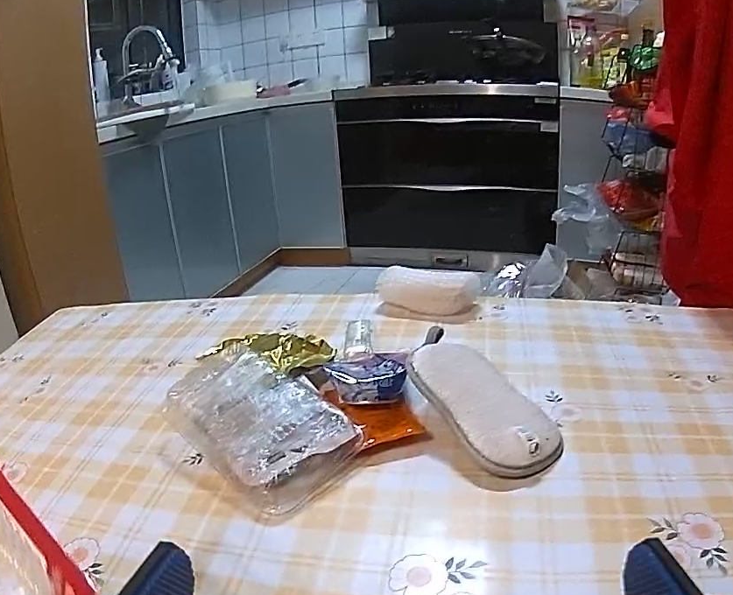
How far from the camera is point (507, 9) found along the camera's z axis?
2204 millimetres

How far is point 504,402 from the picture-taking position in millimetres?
443

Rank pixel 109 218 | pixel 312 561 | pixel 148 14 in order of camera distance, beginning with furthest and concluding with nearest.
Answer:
pixel 148 14 > pixel 109 218 > pixel 312 561

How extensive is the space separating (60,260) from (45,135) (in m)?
0.31

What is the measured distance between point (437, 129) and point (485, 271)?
0.64 m

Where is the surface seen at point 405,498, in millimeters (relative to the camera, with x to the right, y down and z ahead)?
(28, 151, 387)

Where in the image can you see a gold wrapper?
(270, 349)

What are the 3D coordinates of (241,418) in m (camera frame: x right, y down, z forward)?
(-0.106, 0.099, 0.436)

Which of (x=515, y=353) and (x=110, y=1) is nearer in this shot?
(x=515, y=353)

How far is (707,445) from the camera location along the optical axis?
40.1 centimetres

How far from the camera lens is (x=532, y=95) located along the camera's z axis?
191.9cm

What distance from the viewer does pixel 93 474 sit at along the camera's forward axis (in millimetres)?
443

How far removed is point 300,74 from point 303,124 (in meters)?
0.68

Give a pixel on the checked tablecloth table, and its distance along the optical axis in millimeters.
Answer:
(585,536), 328 millimeters

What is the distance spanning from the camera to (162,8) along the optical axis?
256.3cm

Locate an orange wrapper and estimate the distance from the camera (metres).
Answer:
(384,427), 0.457 metres

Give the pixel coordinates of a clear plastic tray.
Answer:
(264, 432)

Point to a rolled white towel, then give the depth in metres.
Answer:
(428, 292), 0.689 metres

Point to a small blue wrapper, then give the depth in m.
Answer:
(367, 375), 0.474 m

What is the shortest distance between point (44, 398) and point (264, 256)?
5.870ft

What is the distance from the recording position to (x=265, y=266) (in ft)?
7.80

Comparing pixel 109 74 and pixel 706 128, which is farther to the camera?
pixel 109 74

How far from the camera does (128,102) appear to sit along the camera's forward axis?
205.1cm
